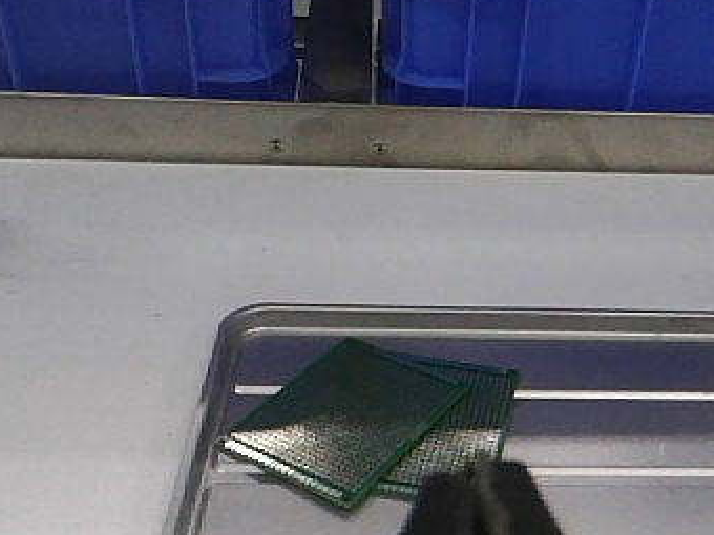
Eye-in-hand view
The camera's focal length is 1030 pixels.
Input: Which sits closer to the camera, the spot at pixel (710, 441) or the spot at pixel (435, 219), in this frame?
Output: the spot at pixel (710, 441)
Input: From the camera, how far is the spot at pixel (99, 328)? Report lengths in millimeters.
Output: 446 mm
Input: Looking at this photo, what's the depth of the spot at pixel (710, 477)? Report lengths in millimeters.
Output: 361 mm
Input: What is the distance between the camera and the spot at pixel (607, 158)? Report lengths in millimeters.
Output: 579 mm
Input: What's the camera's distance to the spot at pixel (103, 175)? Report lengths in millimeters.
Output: 566 mm
